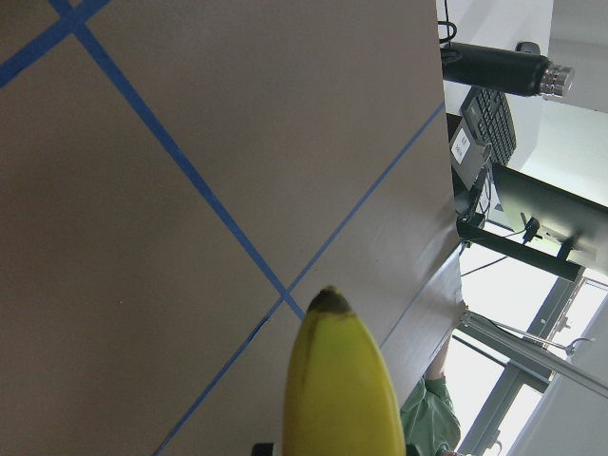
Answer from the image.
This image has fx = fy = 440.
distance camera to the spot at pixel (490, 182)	133.4 centimeters
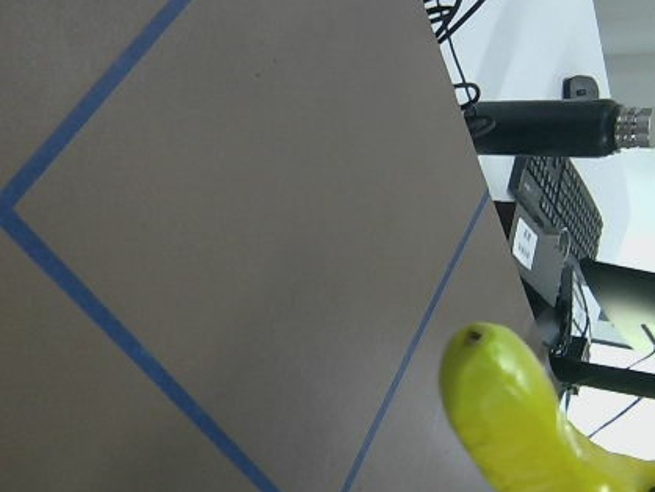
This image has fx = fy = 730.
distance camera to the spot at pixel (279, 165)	50.4 centimeters
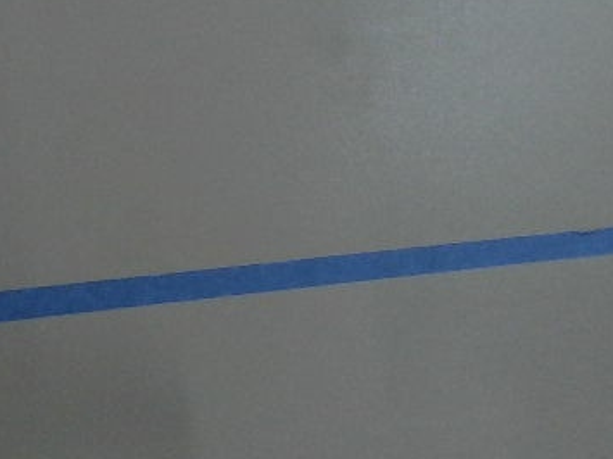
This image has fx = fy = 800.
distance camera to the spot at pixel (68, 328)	25.8 centimeters
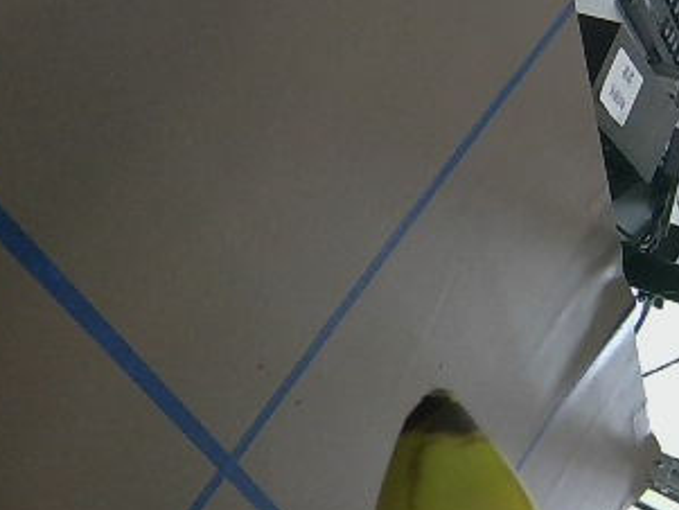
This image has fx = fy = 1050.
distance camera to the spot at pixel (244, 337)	57.3 centimeters
